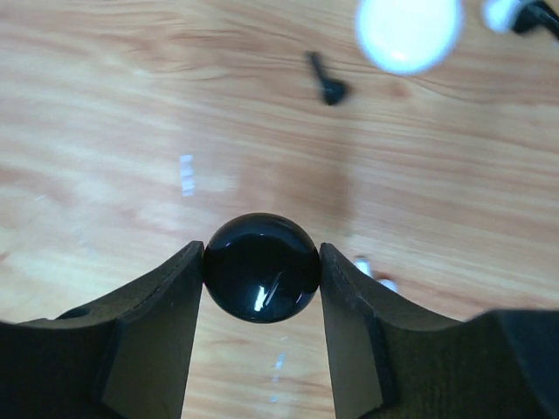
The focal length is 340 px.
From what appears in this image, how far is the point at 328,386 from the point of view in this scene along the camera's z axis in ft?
0.779

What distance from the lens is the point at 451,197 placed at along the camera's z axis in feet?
0.659

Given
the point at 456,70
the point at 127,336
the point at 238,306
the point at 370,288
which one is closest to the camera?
the point at 127,336

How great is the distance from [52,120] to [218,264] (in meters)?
0.166

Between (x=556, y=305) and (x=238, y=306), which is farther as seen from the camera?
(x=556, y=305)

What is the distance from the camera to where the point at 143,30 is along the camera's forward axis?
0.648 ft

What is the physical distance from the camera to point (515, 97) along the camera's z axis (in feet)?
0.609

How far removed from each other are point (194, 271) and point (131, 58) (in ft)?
0.482

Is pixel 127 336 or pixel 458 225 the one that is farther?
pixel 458 225

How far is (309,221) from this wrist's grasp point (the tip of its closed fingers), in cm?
7.0

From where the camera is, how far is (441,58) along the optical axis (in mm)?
185

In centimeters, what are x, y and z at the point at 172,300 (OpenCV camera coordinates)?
(-3.1, 2.8, 10.0)

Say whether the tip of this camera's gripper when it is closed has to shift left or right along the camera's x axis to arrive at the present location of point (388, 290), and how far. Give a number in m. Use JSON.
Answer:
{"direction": "right", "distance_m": 0.037}

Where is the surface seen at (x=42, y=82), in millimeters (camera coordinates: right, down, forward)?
(-147, -78, 210)

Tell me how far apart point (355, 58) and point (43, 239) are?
237 mm

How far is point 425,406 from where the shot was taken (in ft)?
0.176

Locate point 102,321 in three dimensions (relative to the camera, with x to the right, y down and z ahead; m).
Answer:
(-0.034, 0.022, 0.065)

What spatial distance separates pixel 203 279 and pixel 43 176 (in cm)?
16.1

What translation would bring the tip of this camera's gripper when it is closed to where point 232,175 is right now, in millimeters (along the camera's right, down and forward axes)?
(-21, -39, 62)

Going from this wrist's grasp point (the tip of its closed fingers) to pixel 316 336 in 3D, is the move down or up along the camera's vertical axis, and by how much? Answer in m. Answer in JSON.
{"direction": "down", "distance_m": 0.068}

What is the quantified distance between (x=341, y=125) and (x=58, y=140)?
18.1cm

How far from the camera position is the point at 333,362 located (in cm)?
11.5

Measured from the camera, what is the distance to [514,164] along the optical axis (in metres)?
0.193

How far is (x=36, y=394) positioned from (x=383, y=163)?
18.8cm

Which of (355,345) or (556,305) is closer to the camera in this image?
(355,345)

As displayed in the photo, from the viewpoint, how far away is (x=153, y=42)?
0.651ft

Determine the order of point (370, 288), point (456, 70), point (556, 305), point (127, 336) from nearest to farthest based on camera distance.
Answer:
point (127, 336)
point (370, 288)
point (456, 70)
point (556, 305)
